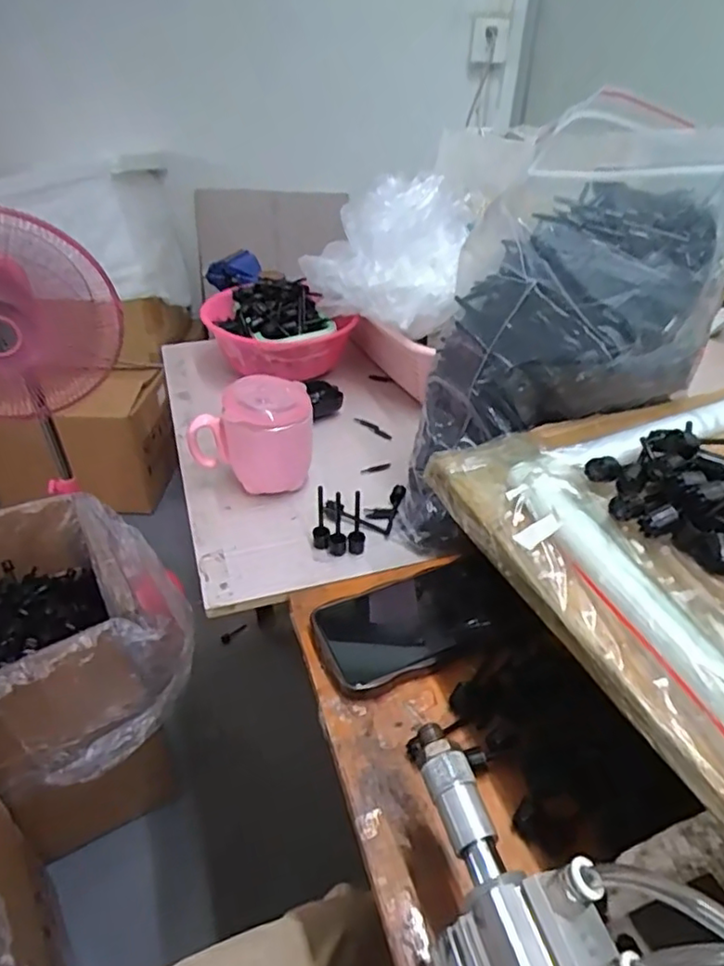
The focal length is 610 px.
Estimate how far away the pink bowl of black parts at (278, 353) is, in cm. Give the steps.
Endpoints: (200, 312), (347, 344)
Physical span ≈ 18.6 cm
Apparent span = √((347 − 200)² + (344 − 312)²) = 150 px
Depth = focal length × physical span ÷ apparent span = 610 × 18.6 ÷ 150 = 75.6 cm
